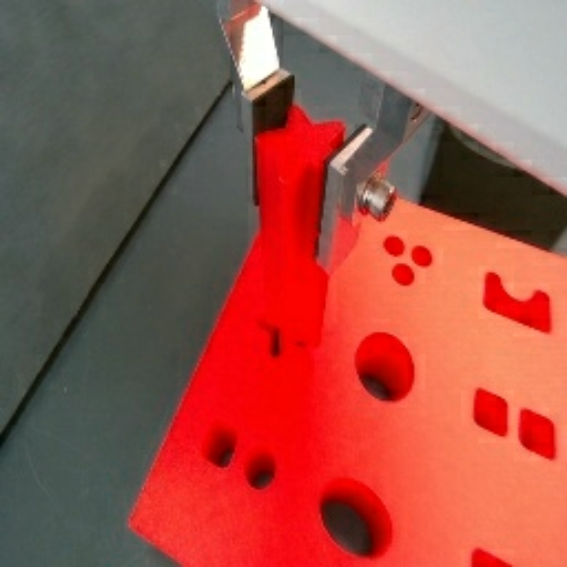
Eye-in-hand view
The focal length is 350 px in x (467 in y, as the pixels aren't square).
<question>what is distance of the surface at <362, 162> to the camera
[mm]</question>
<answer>110</answer>
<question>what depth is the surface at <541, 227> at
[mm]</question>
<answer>296</answer>
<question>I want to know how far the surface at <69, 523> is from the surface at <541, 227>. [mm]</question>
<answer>400</answer>
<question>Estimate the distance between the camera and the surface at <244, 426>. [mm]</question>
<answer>197</answer>
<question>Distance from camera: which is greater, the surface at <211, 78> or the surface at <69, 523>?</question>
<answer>surface at <211, 78></answer>
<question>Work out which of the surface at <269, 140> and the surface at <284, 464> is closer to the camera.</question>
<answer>surface at <269, 140></answer>
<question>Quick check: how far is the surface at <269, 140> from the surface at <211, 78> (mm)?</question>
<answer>328</answer>
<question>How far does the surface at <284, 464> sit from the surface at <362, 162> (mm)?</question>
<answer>130</answer>
